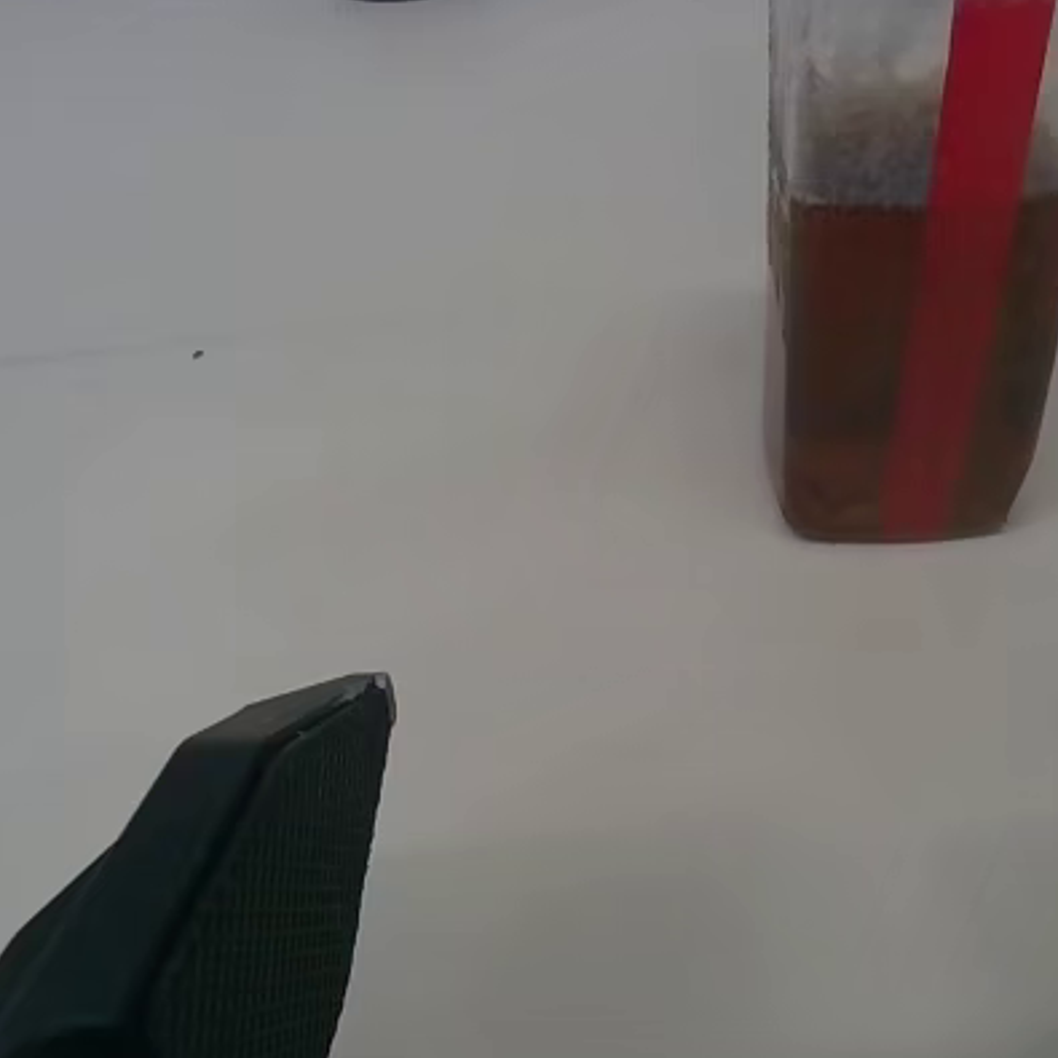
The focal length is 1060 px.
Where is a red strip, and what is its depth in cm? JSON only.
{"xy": [936, 381], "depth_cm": 16.6}
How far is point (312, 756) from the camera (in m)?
0.081
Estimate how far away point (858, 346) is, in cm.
16.3
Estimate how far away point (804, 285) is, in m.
0.159
